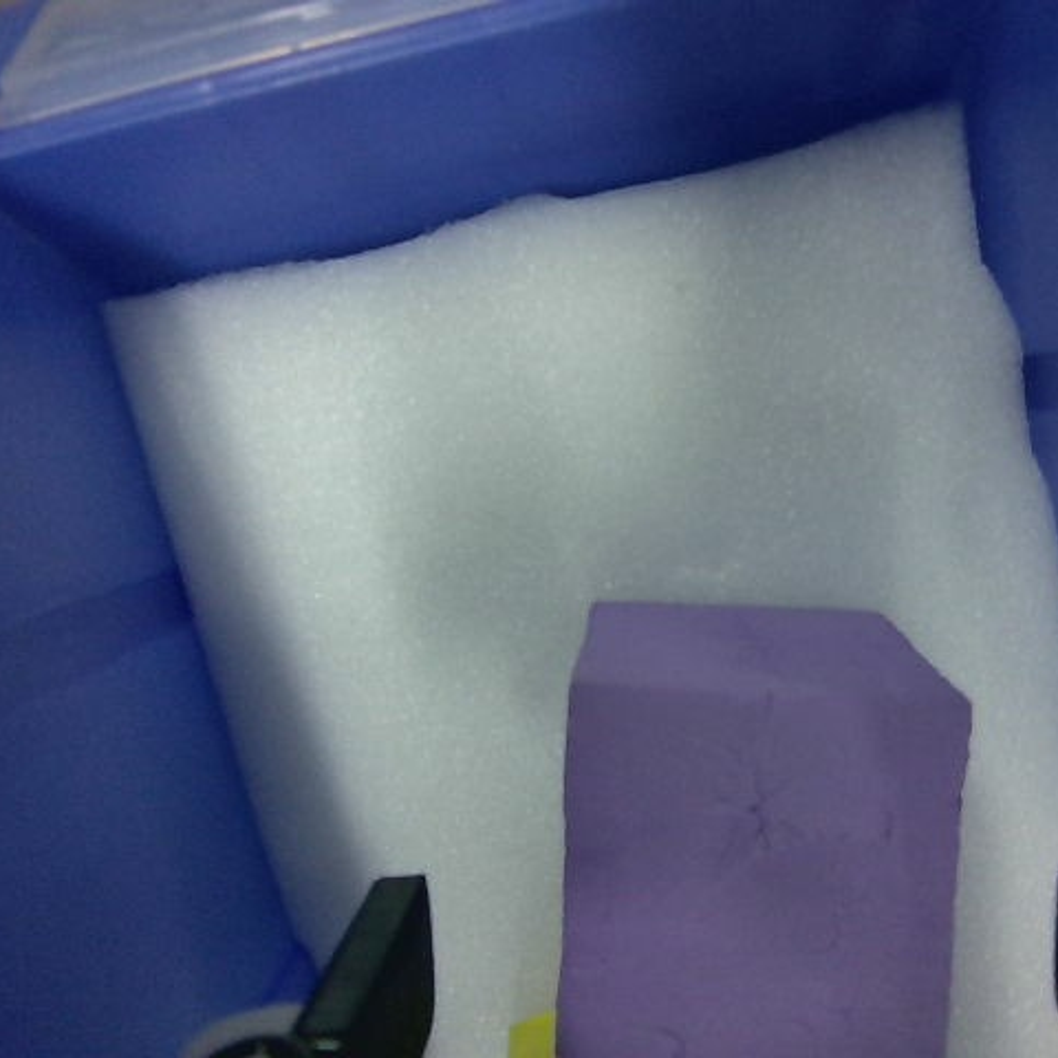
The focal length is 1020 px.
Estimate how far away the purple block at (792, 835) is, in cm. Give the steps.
Real size ≈ 5.8 cm
Endpoints: (568, 829), (958, 841)
Size in pixels = √((958 - 568)² + (841 - 829)²) = 390 px
Depth = focal length × real size / size in pixels = 1020 × 5.8 / 390 = 15.2 cm
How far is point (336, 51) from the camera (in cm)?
15.7
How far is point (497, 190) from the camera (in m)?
0.193
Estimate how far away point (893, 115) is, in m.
0.196
